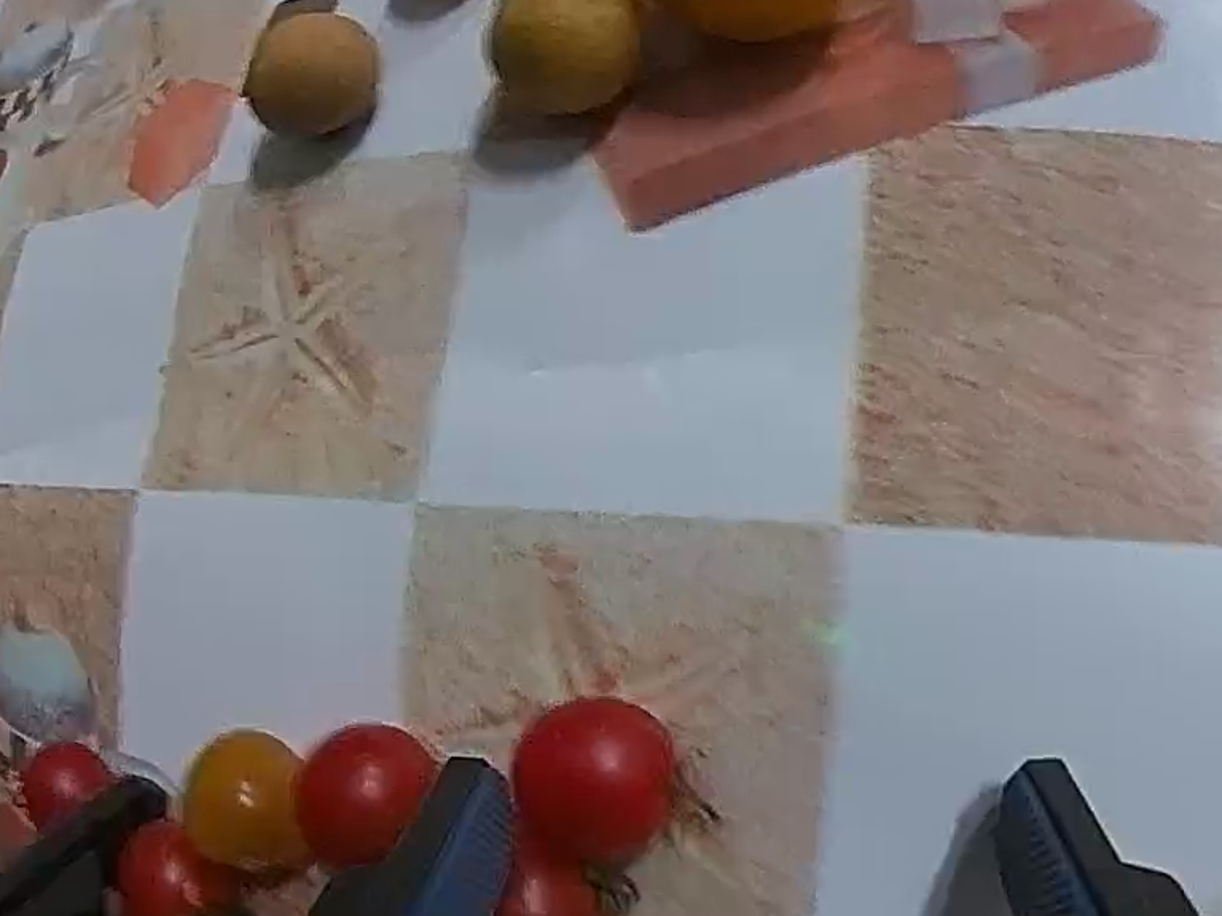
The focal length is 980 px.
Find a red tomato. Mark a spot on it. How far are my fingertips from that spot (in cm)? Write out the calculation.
Where the fingertips would meet: pixel (761, 803), depth ≈ 12.9 cm
Red tomato: pixel (595, 771), depth ≈ 11.9 cm
Forward = object depth - fingertip depth = 11.9 - 12.9 = -1.0 cm
Right of the fingertips ≈ -2.1 cm
Down from the fingertips ≈ -0.7 cm
Straight-line distance = √(forward² + right² + down²) = √((-1.0)² + (-2.1)² + (-0.7)²) = 2.4 cm
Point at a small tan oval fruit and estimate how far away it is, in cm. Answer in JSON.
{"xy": [311, 82], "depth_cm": 14.7}
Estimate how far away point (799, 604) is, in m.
0.135
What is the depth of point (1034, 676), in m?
0.127
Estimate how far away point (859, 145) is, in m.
0.143
